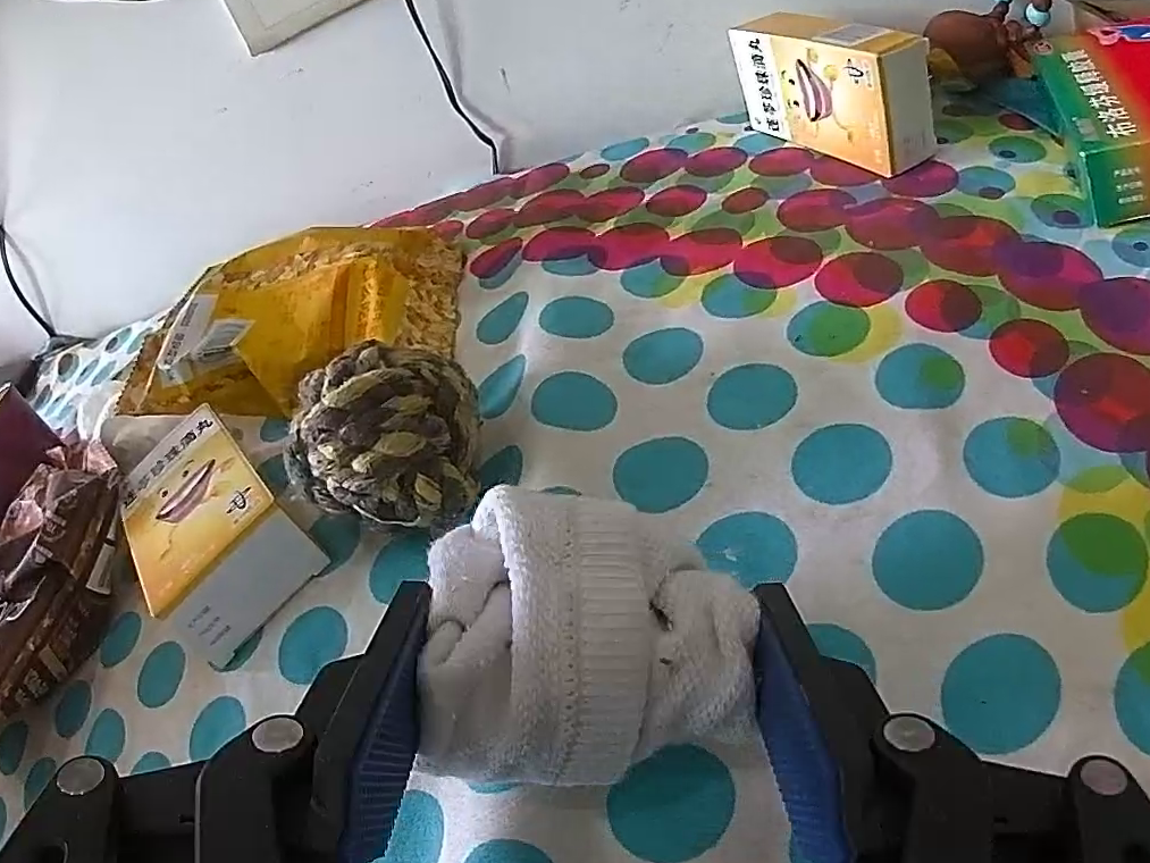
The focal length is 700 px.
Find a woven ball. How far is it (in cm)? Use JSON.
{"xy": [383, 445], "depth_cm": 16.2}
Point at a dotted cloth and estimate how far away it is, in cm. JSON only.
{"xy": [876, 445], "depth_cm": 16.0}
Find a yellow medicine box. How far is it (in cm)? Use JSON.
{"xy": [212, 530], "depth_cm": 17.6}
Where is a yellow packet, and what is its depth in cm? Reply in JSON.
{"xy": [298, 320], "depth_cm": 24.1}
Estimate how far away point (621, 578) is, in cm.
10.9
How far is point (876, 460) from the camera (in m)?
0.156
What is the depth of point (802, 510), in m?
0.155
